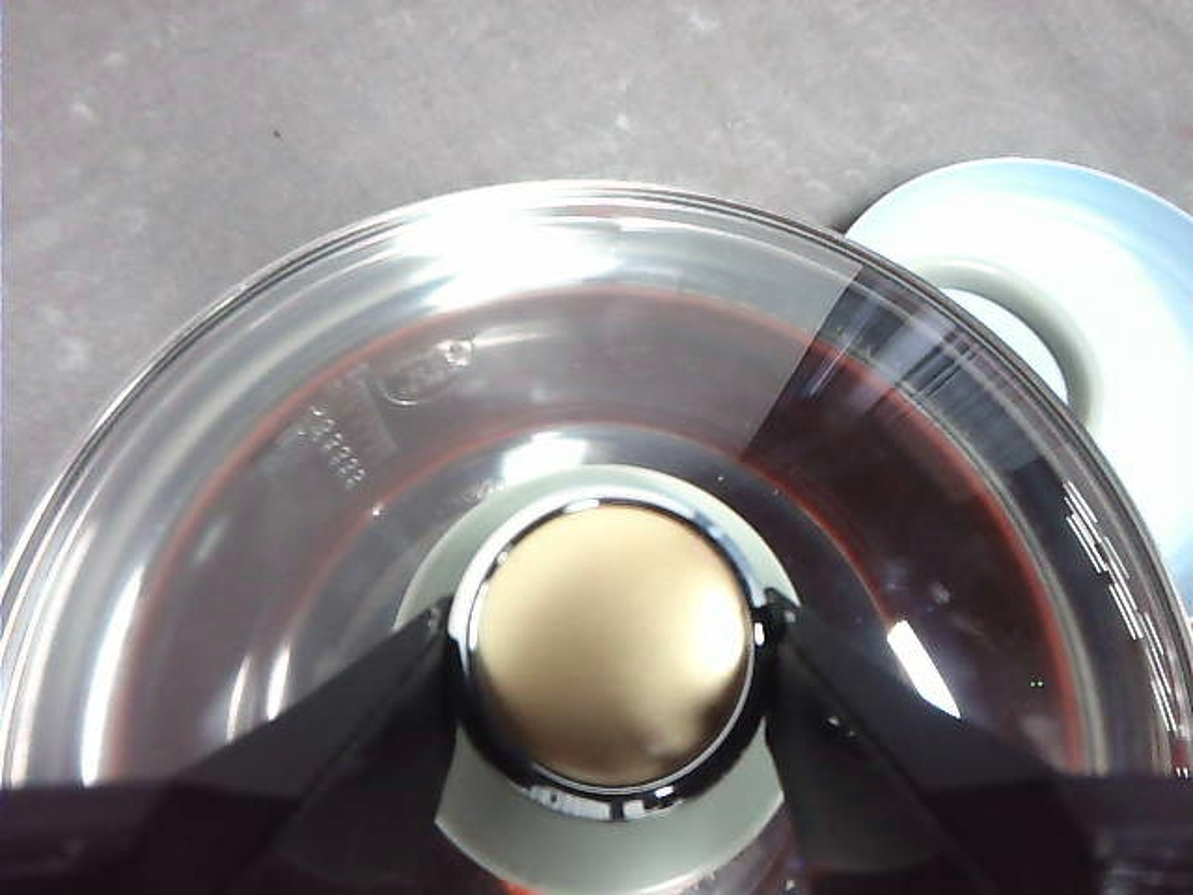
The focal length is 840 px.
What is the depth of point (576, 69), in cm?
40.9
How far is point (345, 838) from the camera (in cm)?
9.1
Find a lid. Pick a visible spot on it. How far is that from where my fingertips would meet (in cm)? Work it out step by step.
Where the fingertips would meet: pixel (610, 619), depth ≈ 13.3 cm
Lid: pixel (470, 358), depth ≈ 21.3 cm
Forward = object depth - fingertip depth = 21.3 - 13.3 = 8.0 cm
Right of the fingertips ≈ -3.5 cm
Down from the fingertips ≈ -4.9 cm
Total distance = √(forward² + right² + down²) = √(8.0² + (-3.5)² + (-4.9)²) = 10.0 cm
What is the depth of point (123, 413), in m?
0.19
